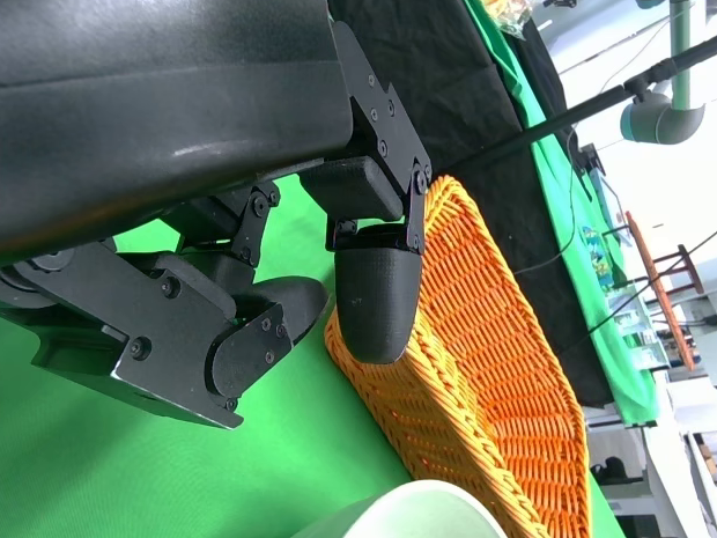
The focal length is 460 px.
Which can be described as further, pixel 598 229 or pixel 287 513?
pixel 598 229

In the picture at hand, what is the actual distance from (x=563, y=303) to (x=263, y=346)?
33.34 inches

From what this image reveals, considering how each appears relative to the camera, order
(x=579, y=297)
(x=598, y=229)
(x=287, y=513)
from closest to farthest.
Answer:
1. (x=287, y=513)
2. (x=579, y=297)
3. (x=598, y=229)

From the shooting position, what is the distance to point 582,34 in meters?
1.56

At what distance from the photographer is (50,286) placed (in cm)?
6.5

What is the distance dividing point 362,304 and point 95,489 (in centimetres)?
13.3

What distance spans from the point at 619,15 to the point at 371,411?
68.89 inches

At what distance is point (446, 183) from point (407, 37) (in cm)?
48.1

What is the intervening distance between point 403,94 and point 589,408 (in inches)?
29.37

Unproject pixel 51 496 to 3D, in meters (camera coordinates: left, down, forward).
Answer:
(0.109, 0.081, 0.159)

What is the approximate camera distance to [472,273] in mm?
399

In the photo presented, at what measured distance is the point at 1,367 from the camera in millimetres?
160

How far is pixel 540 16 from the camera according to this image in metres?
1.30

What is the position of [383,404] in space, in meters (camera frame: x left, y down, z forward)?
(-0.017, 0.091, 0.305)

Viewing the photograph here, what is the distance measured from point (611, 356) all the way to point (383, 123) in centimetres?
92.3

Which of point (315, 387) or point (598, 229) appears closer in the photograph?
point (315, 387)

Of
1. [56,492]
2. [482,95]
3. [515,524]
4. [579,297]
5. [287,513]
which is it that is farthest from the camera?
[579,297]

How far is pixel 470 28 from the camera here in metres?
0.68

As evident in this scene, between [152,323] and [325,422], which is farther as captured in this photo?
[325,422]

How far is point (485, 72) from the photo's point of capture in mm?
704

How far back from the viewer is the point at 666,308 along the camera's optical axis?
95.8 centimetres

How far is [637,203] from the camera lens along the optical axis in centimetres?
179.3

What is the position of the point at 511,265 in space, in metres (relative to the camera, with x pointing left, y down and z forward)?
(-0.289, -0.006, 0.849)
